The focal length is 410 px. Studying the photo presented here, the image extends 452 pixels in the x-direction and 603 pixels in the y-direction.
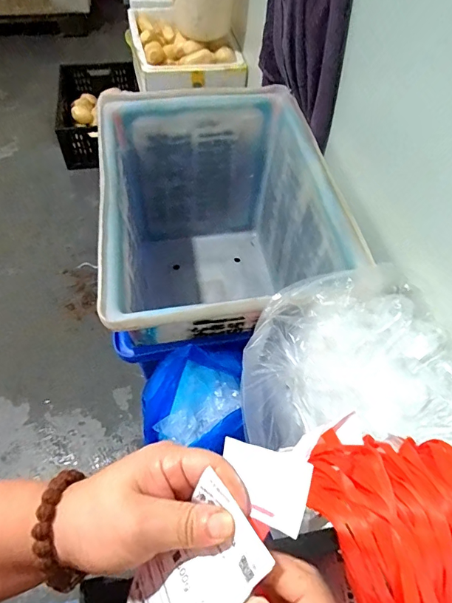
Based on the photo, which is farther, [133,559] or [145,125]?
[145,125]

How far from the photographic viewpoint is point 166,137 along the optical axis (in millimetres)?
1291

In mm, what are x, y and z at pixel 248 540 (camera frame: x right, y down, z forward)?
(12, 130, 225)

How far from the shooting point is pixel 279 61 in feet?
3.946

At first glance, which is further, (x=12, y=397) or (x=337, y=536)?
(x=12, y=397)

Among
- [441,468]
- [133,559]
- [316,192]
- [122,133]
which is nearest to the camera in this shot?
[133,559]

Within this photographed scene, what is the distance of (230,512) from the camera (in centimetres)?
23.3

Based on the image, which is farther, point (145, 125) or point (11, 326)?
point (11, 326)

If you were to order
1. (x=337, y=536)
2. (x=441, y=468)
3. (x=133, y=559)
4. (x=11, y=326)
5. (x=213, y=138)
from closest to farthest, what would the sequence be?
(x=133, y=559) < (x=337, y=536) < (x=441, y=468) < (x=213, y=138) < (x=11, y=326)

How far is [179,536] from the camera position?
233 millimetres

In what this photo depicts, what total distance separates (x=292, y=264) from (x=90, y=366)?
0.805 metres

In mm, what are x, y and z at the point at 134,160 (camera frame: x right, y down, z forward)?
(-293, -452, 1323)

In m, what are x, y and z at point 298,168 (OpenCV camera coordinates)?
(0.207, -0.377, 1.172)

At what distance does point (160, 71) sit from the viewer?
5.548ft

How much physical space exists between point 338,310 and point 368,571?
0.510 m

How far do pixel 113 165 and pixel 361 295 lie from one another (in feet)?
2.411

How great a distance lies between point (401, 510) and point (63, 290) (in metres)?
1.612

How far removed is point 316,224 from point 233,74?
3.597 ft

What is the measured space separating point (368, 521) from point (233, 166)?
1304 millimetres

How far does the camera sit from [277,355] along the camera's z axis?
2.283ft

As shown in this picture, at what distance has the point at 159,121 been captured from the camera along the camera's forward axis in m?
1.249

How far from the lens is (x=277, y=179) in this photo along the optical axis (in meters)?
1.350

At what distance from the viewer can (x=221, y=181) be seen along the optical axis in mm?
1490
